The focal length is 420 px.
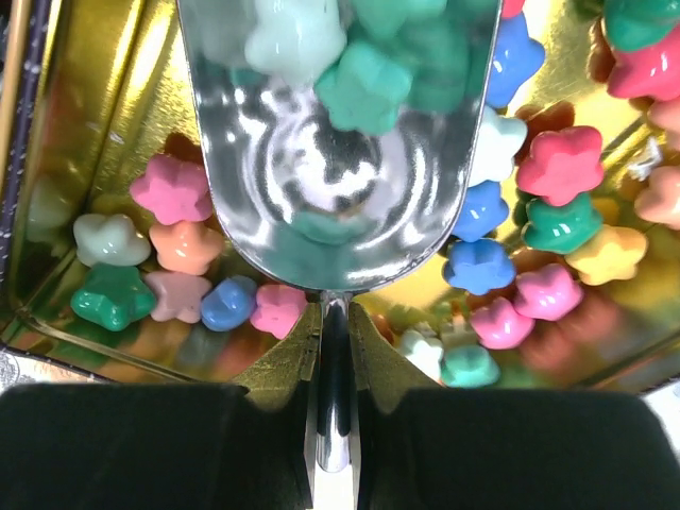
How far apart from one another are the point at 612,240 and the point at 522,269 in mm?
29

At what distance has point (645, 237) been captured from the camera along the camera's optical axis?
13.2 centimetres

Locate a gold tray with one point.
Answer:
(97, 74)

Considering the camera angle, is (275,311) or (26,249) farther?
(275,311)

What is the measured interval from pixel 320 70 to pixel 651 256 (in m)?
0.122

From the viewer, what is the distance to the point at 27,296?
4.78 inches

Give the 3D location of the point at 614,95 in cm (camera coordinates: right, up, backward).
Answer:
(6.9, 4.1, -10.3)

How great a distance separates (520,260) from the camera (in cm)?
14.3

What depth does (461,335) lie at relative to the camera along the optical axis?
6.56 inches

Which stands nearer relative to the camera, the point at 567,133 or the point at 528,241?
the point at 567,133

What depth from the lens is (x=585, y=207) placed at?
0.123 m

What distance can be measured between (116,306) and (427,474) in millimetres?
123

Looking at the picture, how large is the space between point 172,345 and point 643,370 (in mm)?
151

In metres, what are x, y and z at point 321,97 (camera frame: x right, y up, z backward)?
(-0.004, 0.036, -0.092)

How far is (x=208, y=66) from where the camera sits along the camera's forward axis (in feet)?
0.274

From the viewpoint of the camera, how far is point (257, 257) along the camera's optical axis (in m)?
0.105

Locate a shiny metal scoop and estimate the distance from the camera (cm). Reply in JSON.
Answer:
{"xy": [340, 203], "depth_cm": 10.4}

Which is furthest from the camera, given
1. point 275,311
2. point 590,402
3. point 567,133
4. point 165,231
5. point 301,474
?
point 275,311

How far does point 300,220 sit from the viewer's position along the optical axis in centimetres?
10.5
